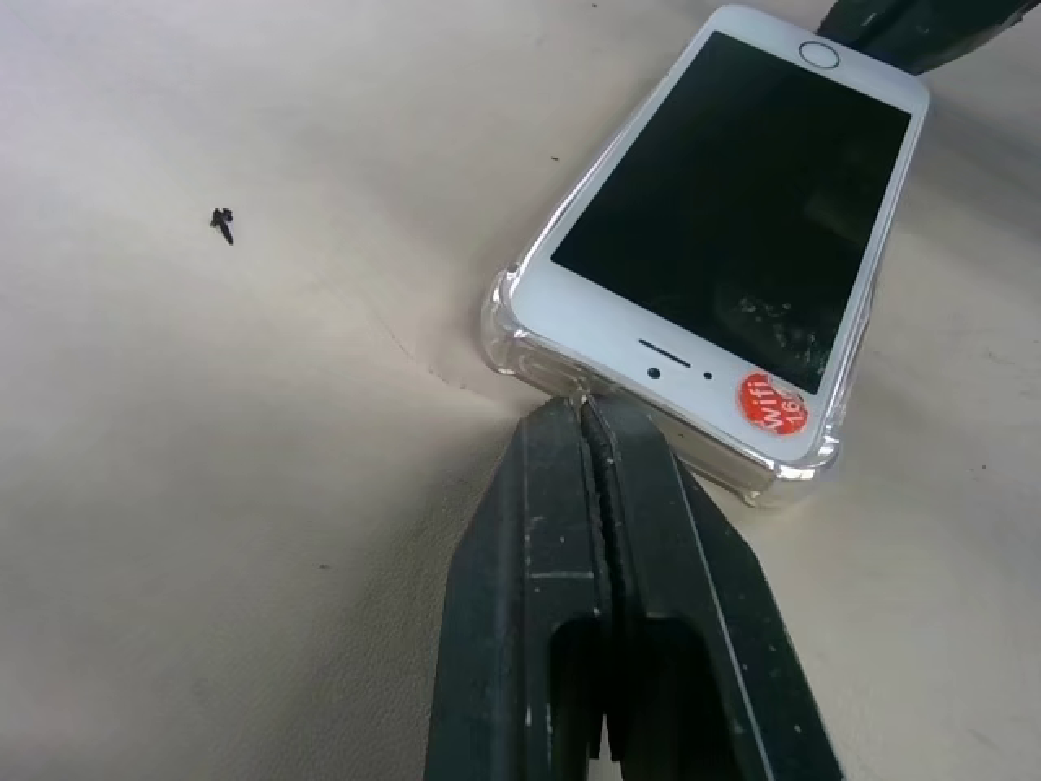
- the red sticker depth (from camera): 103 mm
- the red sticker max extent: 12 mm
